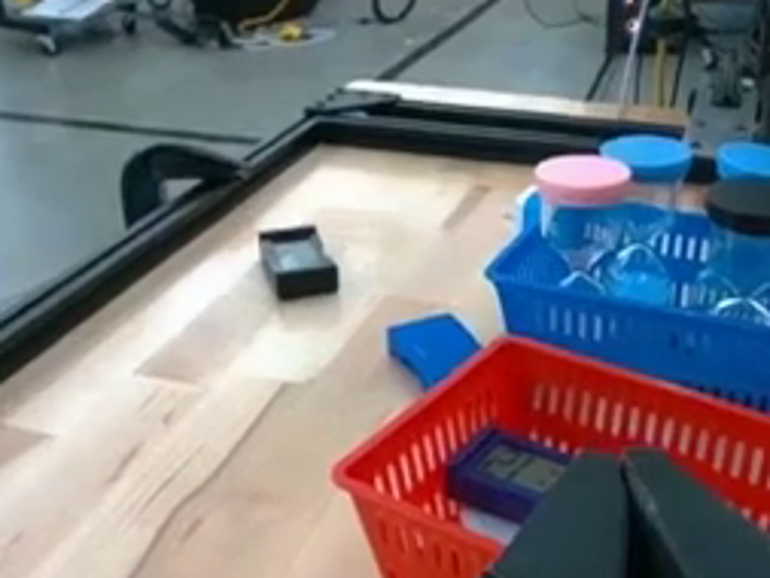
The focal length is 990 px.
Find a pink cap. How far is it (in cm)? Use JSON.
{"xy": [576, 181], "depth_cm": 43.9}
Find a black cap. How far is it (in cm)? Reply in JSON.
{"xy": [759, 205], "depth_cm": 41.6}
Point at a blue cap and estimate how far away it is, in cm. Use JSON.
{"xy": [652, 153], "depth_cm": 46.9}
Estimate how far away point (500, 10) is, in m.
4.776
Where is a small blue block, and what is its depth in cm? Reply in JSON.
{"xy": [430, 342], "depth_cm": 48.0}
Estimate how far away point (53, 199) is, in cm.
277.5
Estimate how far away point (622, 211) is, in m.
0.448
